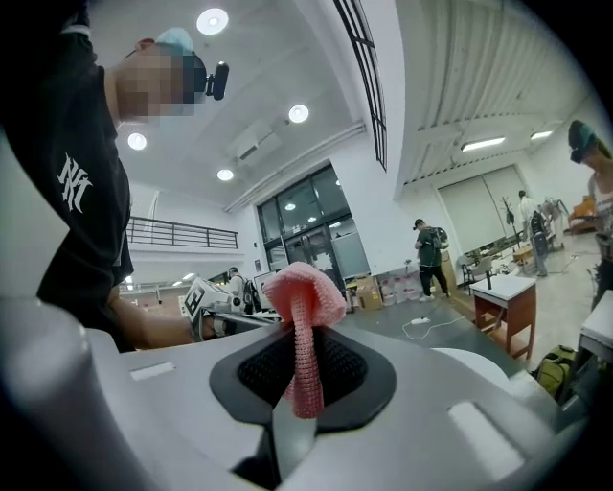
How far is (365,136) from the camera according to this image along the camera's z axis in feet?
12.053

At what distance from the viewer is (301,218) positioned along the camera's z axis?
198.71 inches

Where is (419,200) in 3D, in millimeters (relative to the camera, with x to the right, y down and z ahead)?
(2915, -1238, 3081)

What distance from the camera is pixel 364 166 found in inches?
147.51

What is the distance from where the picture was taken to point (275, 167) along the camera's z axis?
4995 mm

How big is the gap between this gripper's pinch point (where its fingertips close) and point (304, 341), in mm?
31

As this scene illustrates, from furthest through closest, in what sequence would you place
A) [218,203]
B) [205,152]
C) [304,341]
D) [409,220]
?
[218,203] > [205,152] > [409,220] > [304,341]

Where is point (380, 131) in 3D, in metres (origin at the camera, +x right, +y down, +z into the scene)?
(1.535, -2.406, 2.302)

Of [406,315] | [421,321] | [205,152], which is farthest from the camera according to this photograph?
[205,152]

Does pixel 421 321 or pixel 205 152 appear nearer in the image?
pixel 421 321

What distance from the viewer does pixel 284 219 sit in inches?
211.67

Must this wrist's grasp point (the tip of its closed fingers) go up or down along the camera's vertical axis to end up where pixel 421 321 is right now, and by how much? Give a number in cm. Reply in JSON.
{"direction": "down", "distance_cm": 97.9}

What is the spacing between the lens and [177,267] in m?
3.929

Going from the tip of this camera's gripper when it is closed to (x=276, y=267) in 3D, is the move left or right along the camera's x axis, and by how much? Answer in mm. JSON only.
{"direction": "left", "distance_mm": 1120}

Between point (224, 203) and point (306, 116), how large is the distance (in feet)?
15.642

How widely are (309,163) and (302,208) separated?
5.207 ft

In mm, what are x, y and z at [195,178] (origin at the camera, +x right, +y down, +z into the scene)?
(-4262, -2711, 4487)

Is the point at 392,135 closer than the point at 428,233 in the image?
Yes

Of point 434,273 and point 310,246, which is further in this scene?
point 310,246

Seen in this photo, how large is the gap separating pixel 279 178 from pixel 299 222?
1.803 metres

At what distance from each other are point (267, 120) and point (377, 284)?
554.9cm

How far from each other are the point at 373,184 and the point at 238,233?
5487 millimetres

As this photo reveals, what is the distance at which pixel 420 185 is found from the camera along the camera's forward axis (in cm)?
304.4

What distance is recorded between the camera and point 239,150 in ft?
11.611

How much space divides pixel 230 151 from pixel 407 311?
6.099 metres

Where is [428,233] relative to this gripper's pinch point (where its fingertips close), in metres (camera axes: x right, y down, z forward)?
(2.342, -0.346, 2.163)

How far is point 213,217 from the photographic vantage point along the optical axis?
17.268ft
